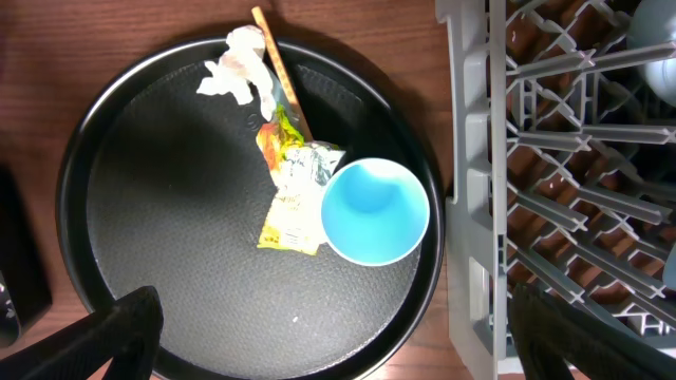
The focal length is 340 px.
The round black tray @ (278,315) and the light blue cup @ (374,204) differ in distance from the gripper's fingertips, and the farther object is the round black tray.
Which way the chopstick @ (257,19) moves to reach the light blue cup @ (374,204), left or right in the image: right.
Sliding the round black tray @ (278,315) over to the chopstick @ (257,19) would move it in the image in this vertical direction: up.
